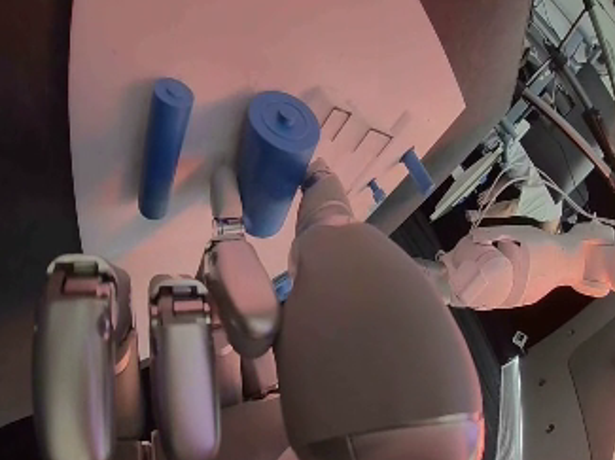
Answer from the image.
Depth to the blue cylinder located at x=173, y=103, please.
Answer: 7.1cm
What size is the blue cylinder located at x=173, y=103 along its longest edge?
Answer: 4.8cm
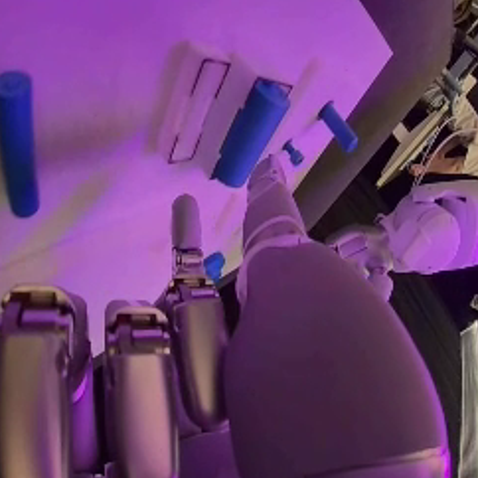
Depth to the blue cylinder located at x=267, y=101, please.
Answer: 13.1cm
